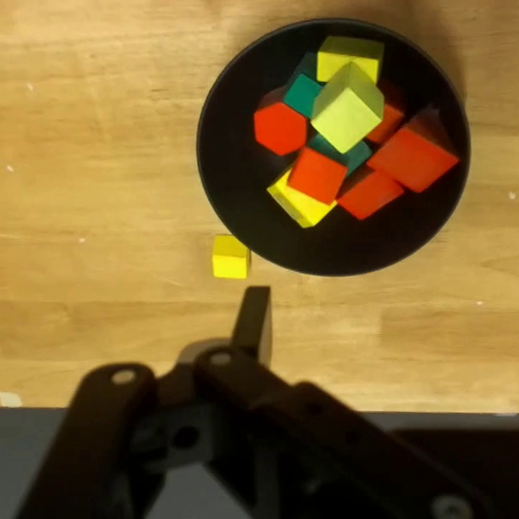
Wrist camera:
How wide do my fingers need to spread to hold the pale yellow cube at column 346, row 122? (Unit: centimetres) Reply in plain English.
Width-wise, the pale yellow cube at column 346, row 122 comes in at 4.4 centimetres.

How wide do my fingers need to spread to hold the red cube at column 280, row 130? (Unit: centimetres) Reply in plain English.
Width-wise, the red cube at column 280, row 130 comes in at 3.5 centimetres.

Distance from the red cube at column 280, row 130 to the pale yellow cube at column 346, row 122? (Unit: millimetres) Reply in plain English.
The 3D distance between the pale yellow cube at column 346, row 122 and the red cube at column 280, row 130 comes to 63 millimetres.

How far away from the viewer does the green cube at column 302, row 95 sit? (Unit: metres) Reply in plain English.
The z-distance from the camera to the green cube at column 302, row 95 is 0.336 metres.

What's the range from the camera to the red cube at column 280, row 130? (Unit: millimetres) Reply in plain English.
Relative to the camera, the red cube at column 280, row 130 sits at a depth of 356 millimetres.

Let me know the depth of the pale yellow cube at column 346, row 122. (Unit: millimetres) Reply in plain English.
From where the picture was taken, the pale yellow cube at column 346, row 122 is about 310 millimetres away.

